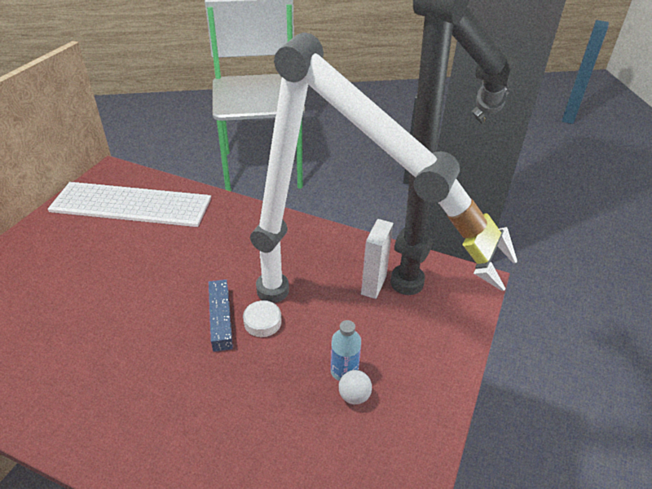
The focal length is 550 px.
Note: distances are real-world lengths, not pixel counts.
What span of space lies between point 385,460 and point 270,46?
90.37 inches

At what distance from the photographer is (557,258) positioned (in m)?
2.570

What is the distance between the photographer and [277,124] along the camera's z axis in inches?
39.20

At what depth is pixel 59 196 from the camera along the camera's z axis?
1.590 metres

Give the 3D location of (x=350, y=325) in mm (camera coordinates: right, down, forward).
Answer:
(49, 160, 1086)

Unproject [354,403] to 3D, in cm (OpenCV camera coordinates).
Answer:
(5.6, 31.8, 109.7)

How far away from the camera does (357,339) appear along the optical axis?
3.612 ft

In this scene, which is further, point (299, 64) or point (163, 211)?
point (163, 211)

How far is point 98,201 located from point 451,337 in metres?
1.047

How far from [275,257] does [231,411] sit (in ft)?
1.131

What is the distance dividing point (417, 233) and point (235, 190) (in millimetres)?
1841

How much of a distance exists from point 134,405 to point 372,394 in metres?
0.485

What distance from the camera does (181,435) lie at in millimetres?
1065

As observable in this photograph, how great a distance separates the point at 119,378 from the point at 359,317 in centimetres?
54.3

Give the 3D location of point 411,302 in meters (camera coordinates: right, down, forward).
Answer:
(0.209, 0.141, 1.332)

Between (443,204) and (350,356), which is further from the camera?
(350,356)

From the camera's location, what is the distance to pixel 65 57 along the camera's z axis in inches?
59.62

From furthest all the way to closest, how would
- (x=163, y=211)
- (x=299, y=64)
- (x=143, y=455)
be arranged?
(x=163, y=211)
(x=143, y=455)
(x=299, y=64)

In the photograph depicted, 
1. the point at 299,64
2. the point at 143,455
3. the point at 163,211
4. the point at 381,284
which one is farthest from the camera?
the point at 163,211

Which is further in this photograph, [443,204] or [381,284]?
[381,284]

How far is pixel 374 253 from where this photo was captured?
1245 millimetres

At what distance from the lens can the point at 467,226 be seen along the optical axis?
3.060 feet

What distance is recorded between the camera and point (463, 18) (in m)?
0.899
